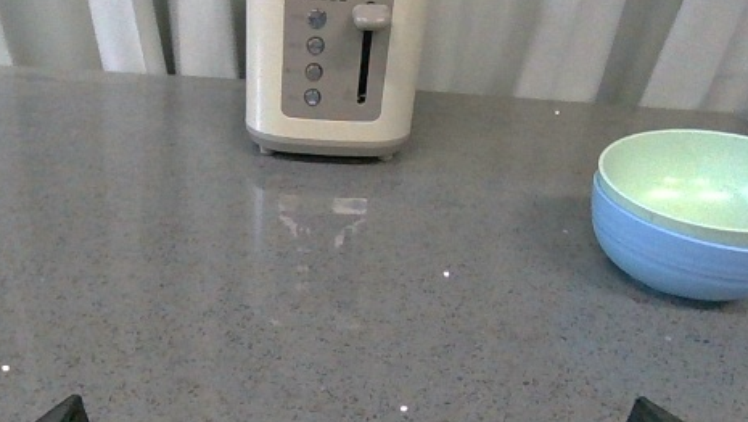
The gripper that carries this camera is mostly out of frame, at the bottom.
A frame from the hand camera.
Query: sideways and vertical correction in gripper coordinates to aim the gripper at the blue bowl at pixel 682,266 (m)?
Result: Move the gripper 0.221 m right and 0.108 m down.
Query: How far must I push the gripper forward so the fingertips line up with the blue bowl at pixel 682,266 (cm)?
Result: About 25.0 cm.
